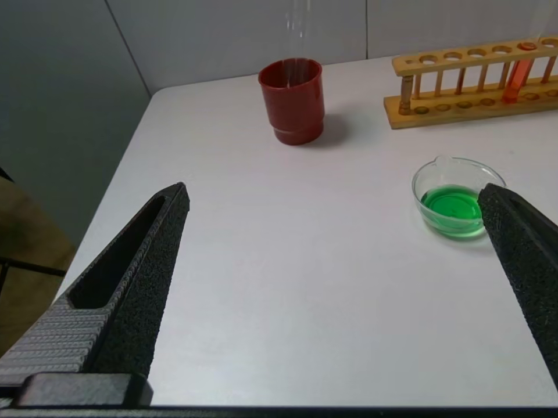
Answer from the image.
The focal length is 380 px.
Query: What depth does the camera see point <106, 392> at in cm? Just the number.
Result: 6.3
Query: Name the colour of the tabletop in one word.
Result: White
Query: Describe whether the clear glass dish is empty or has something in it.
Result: The glass dish is partly filled with green liquid.
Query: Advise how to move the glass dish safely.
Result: Keep it level and grip gently.
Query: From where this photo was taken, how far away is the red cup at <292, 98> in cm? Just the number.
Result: 45.8
